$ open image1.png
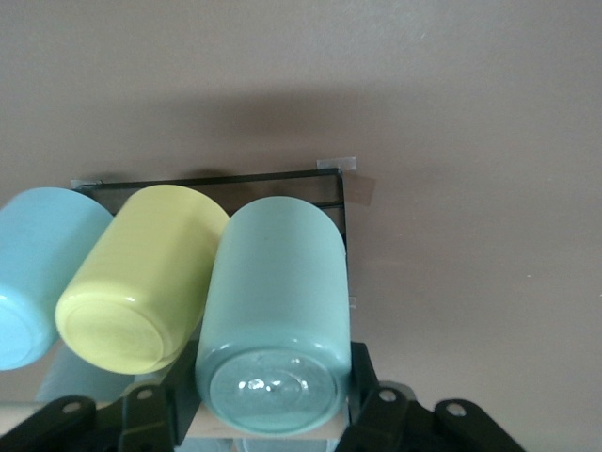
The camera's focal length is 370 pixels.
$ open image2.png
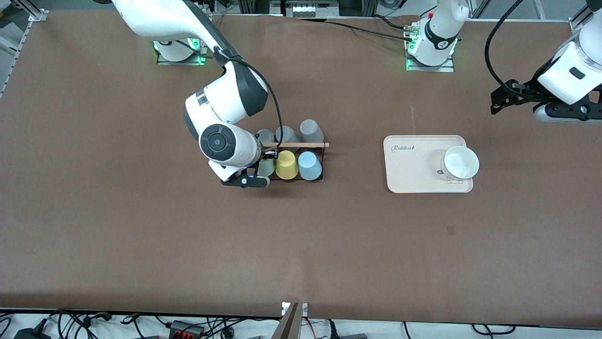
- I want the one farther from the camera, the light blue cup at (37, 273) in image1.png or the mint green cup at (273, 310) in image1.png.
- The light blue cup.
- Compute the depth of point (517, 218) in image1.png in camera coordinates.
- Approximately 29.5 cm.
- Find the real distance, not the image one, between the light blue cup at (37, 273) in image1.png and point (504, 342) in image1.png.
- Approximately 37.7 cm.
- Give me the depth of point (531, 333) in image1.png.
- Approximately 34.2 cm.
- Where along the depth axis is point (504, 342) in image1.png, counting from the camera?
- Approximately 34.8 cm.
